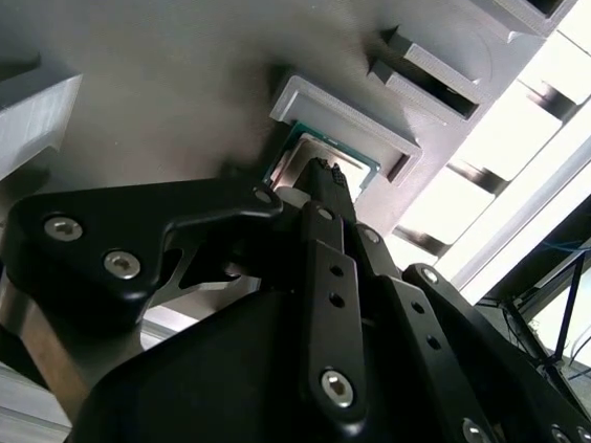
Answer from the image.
Operator: Is pixel 47,401 less than 10 centimeters from the camera? Yes or no?
Robot: no
Operator: Can you tell how far pixel 495,142 is from the camera?
Robot: Approximately 17.4 centimeters.
Operator: Which is nearer in depth, pixel 408,119 or pixel 101,1?
Robot: Should be pixel 101,1.
Operator: Could you estimate how far pixel 52,52 is from the camera?
Robot: Depth: 14.6 centimeters.
